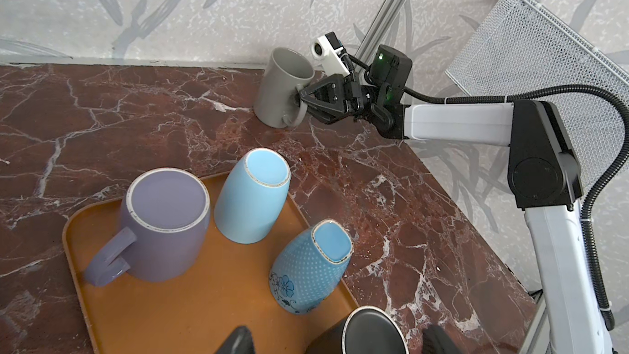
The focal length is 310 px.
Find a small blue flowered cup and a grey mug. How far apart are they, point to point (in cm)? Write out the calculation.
Small blue flowered cup: at (310, 264), depth: about 34.0 cm
Grey mug: at (280, 72), depth: about 51.8 cm
Difference across the image: about 25.9 cm
Depth difference = 51.8 - 34.0 = 17.8 cm
Total distance = sqrt(difference across the image^2 + depth difference^2) = sqrt(25.9^2 + 17.8^2) = 31.4 cm
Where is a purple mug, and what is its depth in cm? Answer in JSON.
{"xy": [164, 209], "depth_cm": 30.0}
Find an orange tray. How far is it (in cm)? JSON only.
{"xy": [158, 327], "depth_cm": 31.2}
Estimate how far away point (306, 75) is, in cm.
57.4
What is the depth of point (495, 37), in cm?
64.8
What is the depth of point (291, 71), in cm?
58.7
